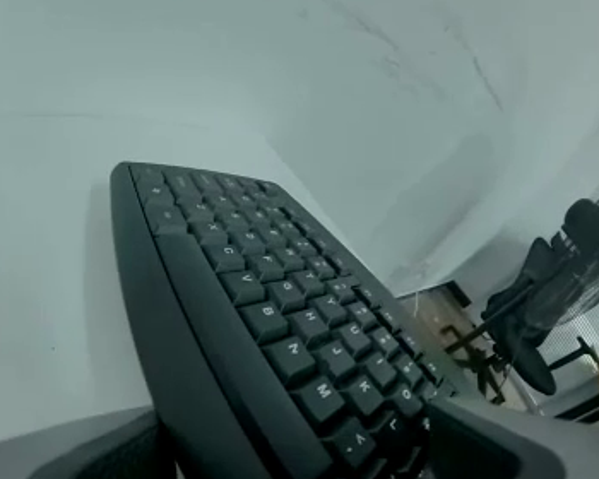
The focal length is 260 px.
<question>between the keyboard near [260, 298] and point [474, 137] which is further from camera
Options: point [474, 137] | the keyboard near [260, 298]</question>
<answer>point [474, 137]</answer>
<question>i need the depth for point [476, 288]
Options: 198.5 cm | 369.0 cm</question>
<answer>198.5 cm</answer>
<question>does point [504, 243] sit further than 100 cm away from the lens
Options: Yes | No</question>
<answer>Yes</answer>
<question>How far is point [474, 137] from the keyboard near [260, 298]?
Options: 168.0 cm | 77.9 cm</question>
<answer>77.9 cm</answer>
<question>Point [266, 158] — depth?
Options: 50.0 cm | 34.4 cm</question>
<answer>34.4 cm</answer>
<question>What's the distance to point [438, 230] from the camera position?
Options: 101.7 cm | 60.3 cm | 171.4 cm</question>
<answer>101.7 cm</answer>
